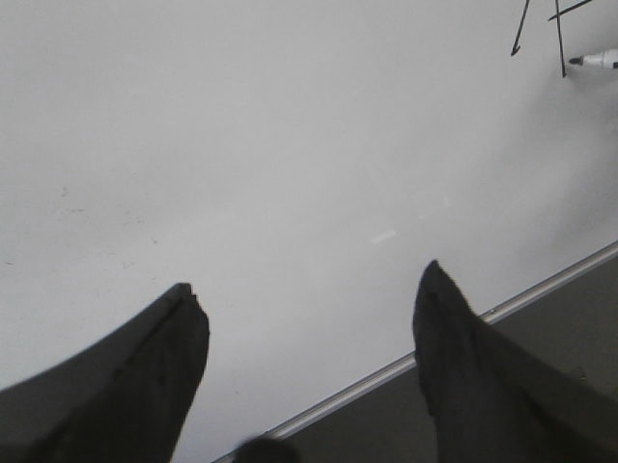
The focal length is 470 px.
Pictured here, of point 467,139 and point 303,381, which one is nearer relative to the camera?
point 467,139

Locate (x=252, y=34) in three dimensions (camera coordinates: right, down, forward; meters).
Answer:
(-0.037, -0.114, 0.309)

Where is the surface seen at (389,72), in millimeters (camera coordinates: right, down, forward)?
(58, -100, 345)

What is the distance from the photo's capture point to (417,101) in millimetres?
360

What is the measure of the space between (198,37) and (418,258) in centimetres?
25.3

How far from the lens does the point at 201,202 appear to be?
0.34m

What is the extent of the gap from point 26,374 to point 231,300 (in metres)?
0.16

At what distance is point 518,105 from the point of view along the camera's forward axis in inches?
15.14

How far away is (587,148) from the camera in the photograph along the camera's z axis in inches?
16.54

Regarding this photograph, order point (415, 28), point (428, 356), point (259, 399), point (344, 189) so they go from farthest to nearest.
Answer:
point (259, 399), point (344, 189), point (415, 28), point (428, 356)

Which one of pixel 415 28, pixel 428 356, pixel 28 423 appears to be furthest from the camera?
pixel 415 28

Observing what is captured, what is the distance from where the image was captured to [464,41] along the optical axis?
35.2 cm

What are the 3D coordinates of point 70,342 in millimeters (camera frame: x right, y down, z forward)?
(-177, 98, 353)

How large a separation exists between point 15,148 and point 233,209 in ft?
0.46

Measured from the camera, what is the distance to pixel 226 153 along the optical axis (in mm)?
332

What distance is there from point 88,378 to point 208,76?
0.26 meters

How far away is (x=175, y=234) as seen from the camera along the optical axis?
1.129 feet

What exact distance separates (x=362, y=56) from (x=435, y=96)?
68mm

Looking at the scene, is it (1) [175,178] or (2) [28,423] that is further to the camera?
(1) [175,178]

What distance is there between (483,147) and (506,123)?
26mm

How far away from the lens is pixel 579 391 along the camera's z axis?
7.2 centimetres

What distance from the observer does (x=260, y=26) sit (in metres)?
0.31

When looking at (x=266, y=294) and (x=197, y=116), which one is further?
(x=266, y=294)
